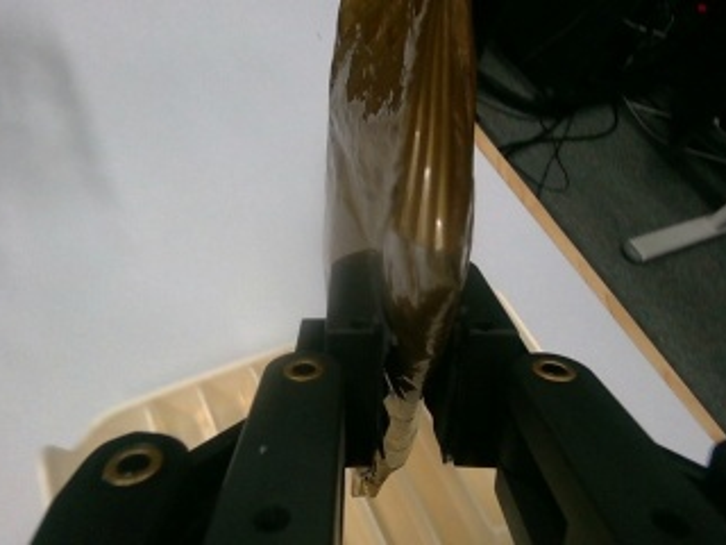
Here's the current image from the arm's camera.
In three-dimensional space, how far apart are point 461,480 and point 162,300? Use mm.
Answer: Somewhere around 221 mm.
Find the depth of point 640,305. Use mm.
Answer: Its depth is about 1344 mm.
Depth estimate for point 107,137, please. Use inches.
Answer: I'd say 15.6 in.
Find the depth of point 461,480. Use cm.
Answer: Its depth is about 25.6 cm.
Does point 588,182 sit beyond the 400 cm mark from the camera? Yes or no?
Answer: No
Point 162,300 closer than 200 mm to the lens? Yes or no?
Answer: No
